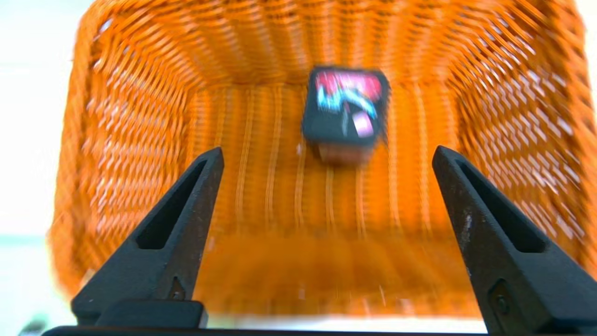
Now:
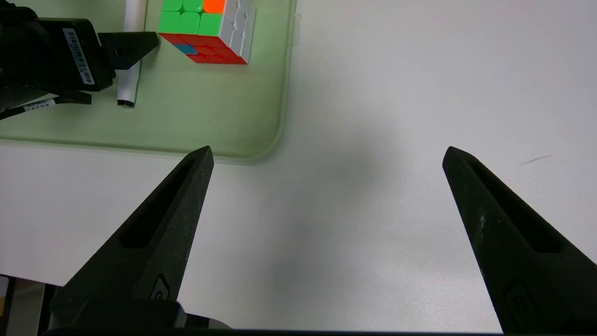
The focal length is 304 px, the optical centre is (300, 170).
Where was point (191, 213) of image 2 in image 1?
on the gripper
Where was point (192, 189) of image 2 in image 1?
on the gripper
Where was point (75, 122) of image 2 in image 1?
out of view
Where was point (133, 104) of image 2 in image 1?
out of view
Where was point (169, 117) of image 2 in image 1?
out of view
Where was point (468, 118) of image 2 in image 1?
out of view
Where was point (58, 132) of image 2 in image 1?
out of view
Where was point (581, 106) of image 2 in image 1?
out of view
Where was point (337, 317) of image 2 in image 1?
out of view
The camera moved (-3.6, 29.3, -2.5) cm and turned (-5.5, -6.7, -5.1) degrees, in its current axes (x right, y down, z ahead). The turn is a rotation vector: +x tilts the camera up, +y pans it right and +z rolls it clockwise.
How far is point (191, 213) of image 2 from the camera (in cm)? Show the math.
Match in image 1: it moves with the camera, so can't triangulate
Estimated depth ≈ 9.7 cm
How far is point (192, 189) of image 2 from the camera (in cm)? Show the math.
Match in image 1: it moves with the camera, so can't triangulate
Estimated depth ≈ 9.8 cm
